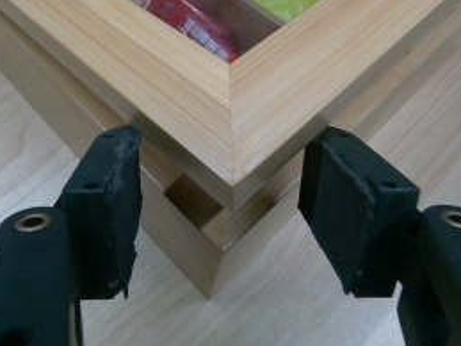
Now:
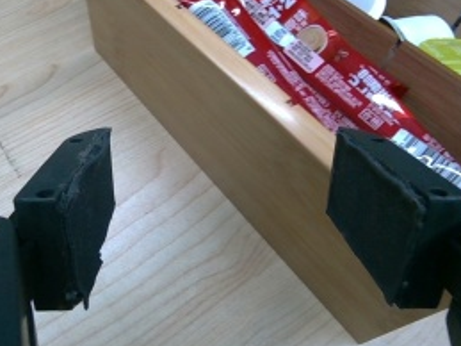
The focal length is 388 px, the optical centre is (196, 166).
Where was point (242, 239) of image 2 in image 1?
hidden
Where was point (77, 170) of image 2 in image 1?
on the gripper
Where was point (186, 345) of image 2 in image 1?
hidden
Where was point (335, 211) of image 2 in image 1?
on the gripper
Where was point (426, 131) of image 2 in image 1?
hidden
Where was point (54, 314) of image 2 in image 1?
out of view
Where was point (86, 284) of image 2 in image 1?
on the gripper
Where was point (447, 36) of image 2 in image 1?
out of view
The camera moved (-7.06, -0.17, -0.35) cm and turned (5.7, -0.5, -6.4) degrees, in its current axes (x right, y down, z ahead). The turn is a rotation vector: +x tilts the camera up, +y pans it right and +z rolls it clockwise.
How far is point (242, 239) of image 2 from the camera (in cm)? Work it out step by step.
Same point in image 1: hidden, so can't triangulate
Estimated depth ≈ 18.9 cm
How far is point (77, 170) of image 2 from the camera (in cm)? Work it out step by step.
Same point in image 1: it moves with the camera, so can't triangulate
Estimated depth ≈ 8.4 cm
